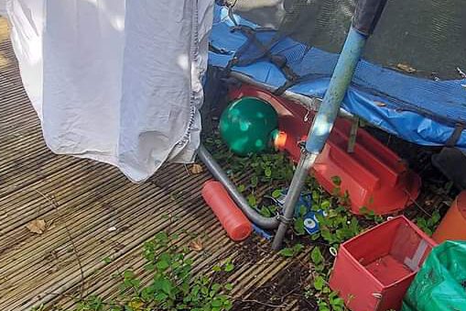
Question: Is the green ball's width under 9cm? Reply YES or NO.
Answer: NO

Question: How far away from the viewer does the green ball sit?
Answer: approx. 190cm

